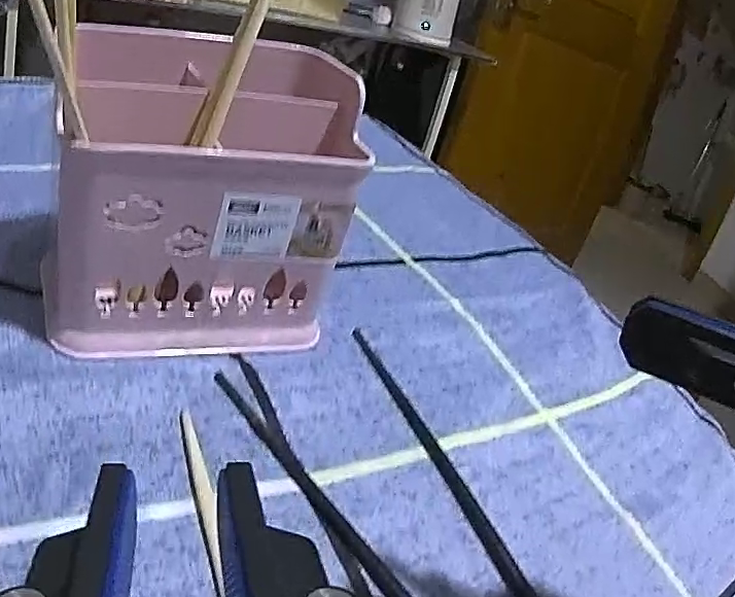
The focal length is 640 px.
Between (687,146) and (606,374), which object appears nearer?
(606,374)

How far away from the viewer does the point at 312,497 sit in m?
0.26

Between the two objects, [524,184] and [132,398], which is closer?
[132,398]

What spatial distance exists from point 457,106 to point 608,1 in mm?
644

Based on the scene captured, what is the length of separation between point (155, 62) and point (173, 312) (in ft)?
0.44

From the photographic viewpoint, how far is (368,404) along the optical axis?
0.32m

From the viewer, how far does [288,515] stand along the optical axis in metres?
0.25

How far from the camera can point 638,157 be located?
3474mm

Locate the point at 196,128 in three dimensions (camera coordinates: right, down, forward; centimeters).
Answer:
(-7.8, -8.1, 28.2)

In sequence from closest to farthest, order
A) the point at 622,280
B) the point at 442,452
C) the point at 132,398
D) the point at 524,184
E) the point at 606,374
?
the point at 132,398, the point at 442,452, the point at 606,374, the point at 524,184, the point at 622,280

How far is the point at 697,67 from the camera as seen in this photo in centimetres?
329.0

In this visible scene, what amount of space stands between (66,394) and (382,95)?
1656mm

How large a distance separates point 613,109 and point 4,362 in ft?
6.83

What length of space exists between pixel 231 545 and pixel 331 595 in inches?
0.94

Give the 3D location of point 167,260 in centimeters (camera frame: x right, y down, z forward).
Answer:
(-9.0, -1.7, 27.5)

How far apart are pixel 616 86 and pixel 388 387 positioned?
6.276ft

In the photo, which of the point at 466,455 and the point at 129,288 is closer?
the point at 129,288

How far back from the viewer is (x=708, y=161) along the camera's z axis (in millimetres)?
3741

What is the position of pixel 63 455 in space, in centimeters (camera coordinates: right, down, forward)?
(-12.1, 6.5, 22.9)

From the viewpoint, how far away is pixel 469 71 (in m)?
1.57

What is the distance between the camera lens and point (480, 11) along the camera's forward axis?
1.42m

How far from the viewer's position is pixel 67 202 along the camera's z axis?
241 millimetres

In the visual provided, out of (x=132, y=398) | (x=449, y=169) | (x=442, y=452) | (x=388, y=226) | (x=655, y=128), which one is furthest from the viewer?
(x=655, y=128)
